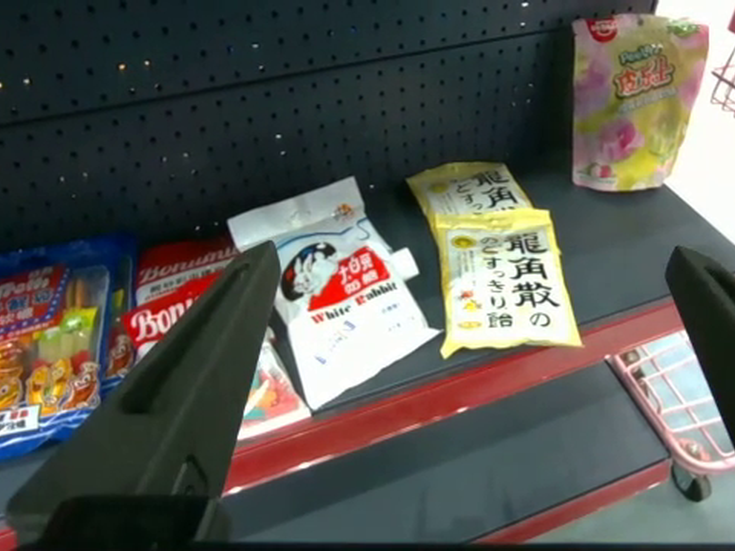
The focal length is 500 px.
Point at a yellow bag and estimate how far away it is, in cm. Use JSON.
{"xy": [506, 296], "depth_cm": 49.4}
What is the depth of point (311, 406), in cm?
43.8
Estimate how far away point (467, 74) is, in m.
0.58
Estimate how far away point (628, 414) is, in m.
0.85
